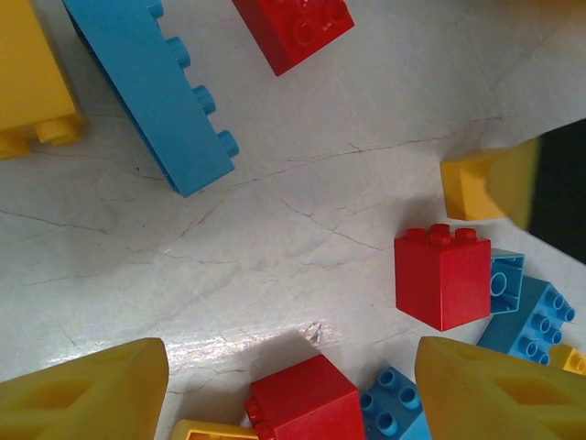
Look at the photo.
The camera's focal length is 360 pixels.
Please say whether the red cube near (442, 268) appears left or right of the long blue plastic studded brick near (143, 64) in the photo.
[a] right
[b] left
[a]
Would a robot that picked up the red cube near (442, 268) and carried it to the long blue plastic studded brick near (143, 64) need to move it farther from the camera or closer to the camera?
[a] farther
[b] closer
[b]
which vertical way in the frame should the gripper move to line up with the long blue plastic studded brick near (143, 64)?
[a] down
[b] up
[b]
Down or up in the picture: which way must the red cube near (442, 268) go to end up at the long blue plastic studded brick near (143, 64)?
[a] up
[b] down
[a]
